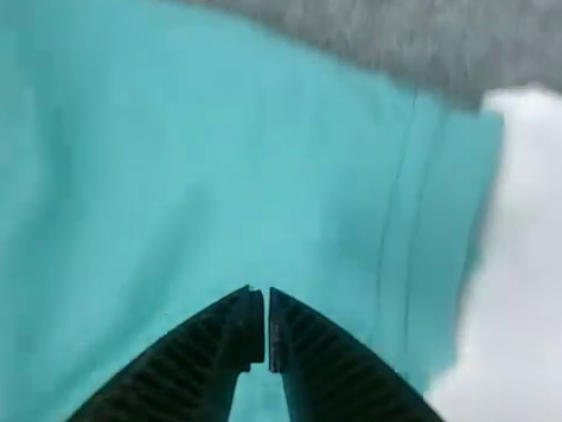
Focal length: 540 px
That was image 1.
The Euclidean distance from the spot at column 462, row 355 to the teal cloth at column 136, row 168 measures 11.9 centimetres.
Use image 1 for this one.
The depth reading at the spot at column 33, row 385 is 17.9 centimetres.
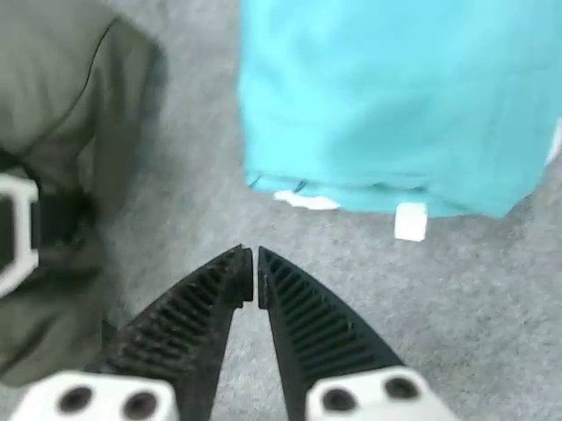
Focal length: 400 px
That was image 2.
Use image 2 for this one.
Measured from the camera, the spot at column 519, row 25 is 20.1 centimetres away.
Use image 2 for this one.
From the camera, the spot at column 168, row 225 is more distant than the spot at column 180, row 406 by 17.9 centimetres.
